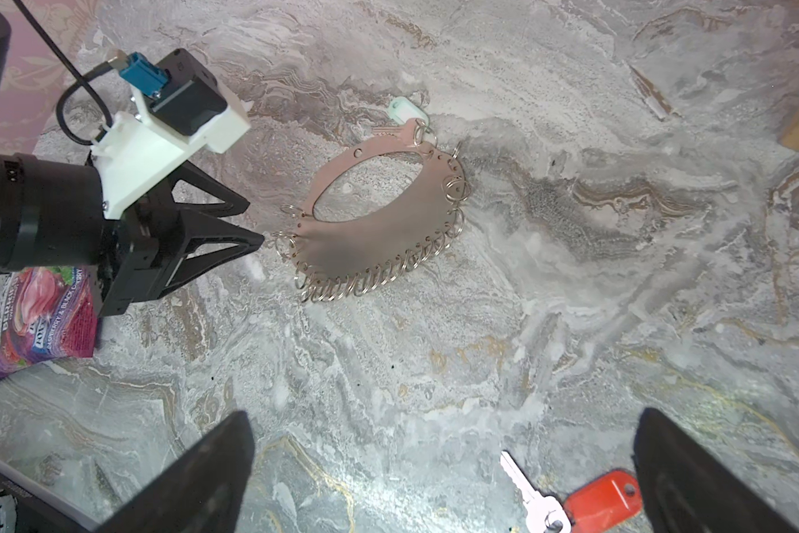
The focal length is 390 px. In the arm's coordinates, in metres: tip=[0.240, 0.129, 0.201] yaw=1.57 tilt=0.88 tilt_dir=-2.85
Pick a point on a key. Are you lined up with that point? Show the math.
Key: at (596, 510)
Spot straight below the gripper: (527, 389)
Gap right in the image ≈ 0.036 m
Gap up in the image ≈ -0.061 m
Image right, in the arm's axes = (cos(yaw), sin(yaw)) = (cos(1.57), sin(1.57)) = (0.001, 1.000)
Image up, in the arm's axes = (-sin(yaw), cos(yaw)) = (-1.000, 0.001)
Move = gap right × image right + gap up × image up = 0.036 × (0.001, 1.000) + (-0.061) × (-1.000, 0.001) = (0.061, 0.036) m
Target = tip + move = (0.240, 0.129) + (0.061, 0.036) = (0.301, 0.165) m
Length of the move = √(0.061² + 0.036²) = 0.071 m
Lined up (within 0.02 m)? 0.071 ≥ 0.02, so no
